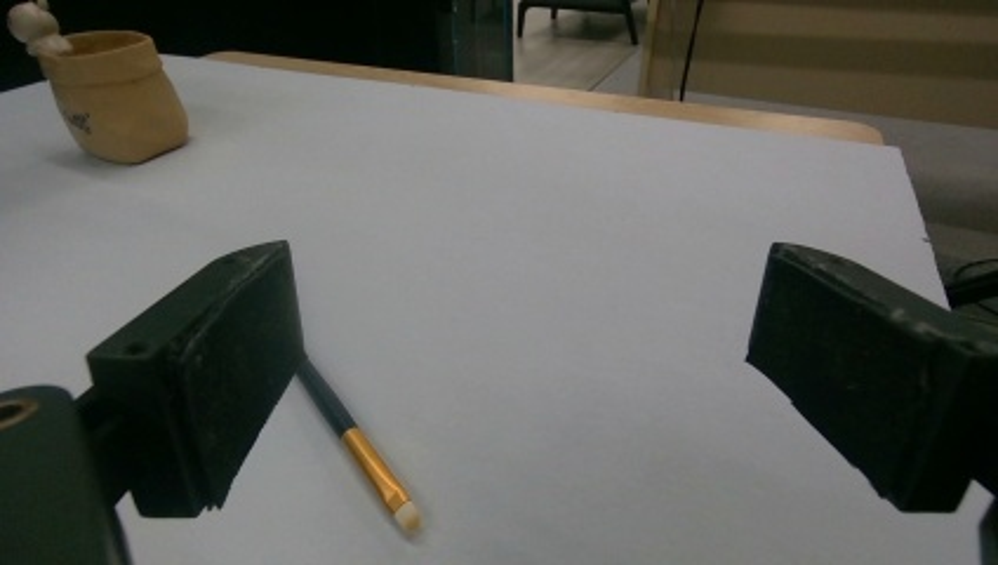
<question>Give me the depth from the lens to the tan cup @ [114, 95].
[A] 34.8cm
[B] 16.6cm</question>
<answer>[A] 34.8cm</answer>
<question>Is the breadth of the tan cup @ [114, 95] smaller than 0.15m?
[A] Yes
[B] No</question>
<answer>[A] Yes</answer>
